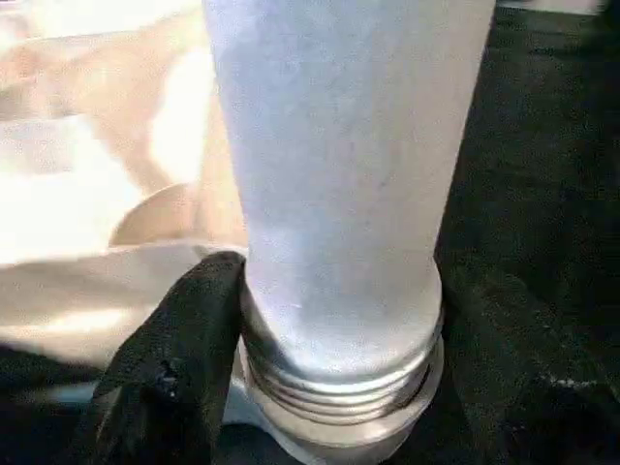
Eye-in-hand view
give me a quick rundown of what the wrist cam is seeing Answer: Two dark gripper fingers are on either side of a smooth, pale cylindrical object that has ridged rings near its lower end. Behind it on the left is a bright, blurry area of tan and white surfaces, and the right side is mostly dark.
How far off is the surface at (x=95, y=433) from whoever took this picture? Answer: 5.4 cm.
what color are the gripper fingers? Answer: The gripper fingers are black.
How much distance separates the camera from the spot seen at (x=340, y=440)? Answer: 8.6 cm.
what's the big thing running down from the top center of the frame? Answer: a smooth tube-like object with rings at its lower end
